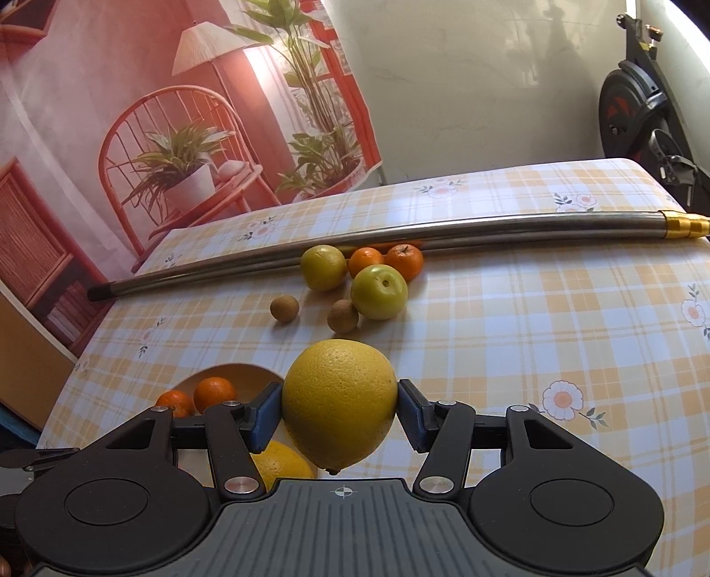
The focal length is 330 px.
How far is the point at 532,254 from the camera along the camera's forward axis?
27.6 centimetres

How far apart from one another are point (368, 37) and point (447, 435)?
138.5 cm

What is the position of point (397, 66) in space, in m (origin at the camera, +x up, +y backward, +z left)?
(0.946, -1.019, -0.223)

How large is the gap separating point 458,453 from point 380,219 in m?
0.366

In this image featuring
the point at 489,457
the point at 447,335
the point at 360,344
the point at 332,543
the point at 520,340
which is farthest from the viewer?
the point at 447,335

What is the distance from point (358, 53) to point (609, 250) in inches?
47.14

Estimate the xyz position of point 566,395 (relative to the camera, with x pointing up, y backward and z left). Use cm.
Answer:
(-5.9, -18.5, -15.6)

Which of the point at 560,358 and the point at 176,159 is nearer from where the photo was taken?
the point at 560,358

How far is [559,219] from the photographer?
10.16 inches

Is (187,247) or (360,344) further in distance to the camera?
(187,247)

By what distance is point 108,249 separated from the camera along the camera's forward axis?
0.658 meters

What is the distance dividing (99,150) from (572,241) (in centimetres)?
89.3

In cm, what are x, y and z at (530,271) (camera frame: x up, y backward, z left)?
(3.5, -26.5, -17.3)

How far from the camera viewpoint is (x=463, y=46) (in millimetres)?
893

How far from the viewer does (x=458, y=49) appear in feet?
2.986

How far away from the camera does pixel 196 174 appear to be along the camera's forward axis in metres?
0.756

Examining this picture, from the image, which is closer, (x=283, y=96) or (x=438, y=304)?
(x=438, y=304)

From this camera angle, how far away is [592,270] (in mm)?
237

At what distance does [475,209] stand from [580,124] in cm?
124.3

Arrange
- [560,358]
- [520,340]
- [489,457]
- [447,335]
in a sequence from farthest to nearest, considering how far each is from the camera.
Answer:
[447,335], [520,340], [560,358], [489,457]

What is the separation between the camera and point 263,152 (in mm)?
880

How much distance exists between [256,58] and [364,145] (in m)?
0.530

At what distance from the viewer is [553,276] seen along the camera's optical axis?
0.252 m
